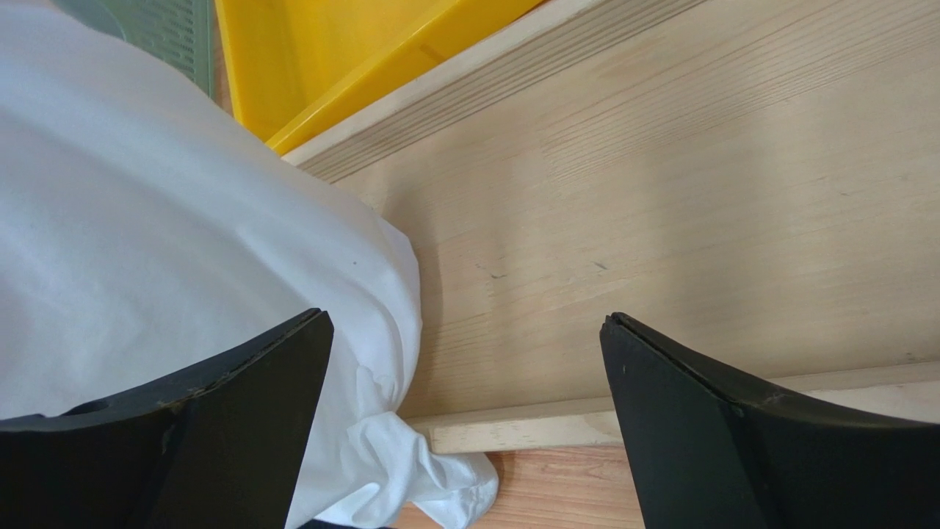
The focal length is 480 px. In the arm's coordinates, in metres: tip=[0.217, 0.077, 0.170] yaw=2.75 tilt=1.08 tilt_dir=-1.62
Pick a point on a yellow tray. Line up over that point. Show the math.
Yellow tray: pixel (321, 54)
Going straight down, the gripper lands at: (603, 313)
Offset right in the image ≈ -0.254 m
Offset up in the image ≈ 0.240 m
Image right, in the arm's axes = (cos(yaw), sin(yaw)) = (cos(2.75), sin(2.75)) = (-0.924, 0.382)
Image up, in the arm's axes = (-sin(yaw), cos(yaw)) = (-0.382, -0.924)
Move = offset right × image right + offset up × image up = -0.254 × (-0.924, 0.382) + 0.240 × (-0.382, -0.924) = (0.143, -0.319) m
Goal = tip + move = (0.217, 0.077) + (0.143, -0.319) = (0.360, -0.242) m
Distance to move = √(0.143² + (-0.319)²) = 0.350 m
Lined up to begin with (within 0.02 m)? 0.350 ≥ 0.02, so no
